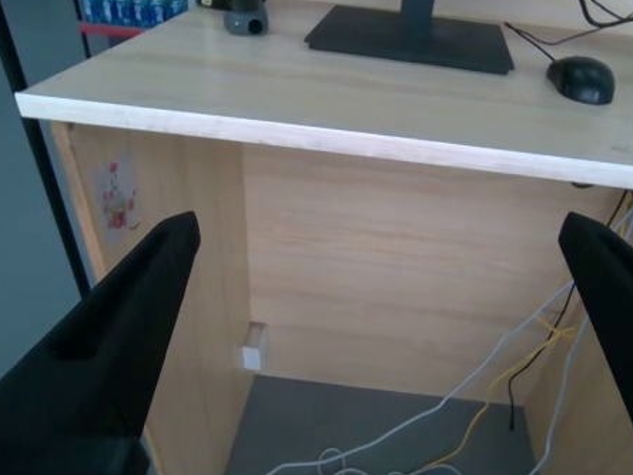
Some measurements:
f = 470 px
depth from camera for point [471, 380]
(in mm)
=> approx. 1166 millimetres
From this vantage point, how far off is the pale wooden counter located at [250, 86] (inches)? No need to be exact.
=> approx. 16 inches
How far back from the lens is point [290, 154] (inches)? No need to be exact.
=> approx. 34 inches
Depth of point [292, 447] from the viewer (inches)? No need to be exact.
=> approx. 45 inches
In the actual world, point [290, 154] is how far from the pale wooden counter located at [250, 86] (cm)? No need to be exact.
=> approx. 47 centimetres
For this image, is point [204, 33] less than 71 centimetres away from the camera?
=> yes
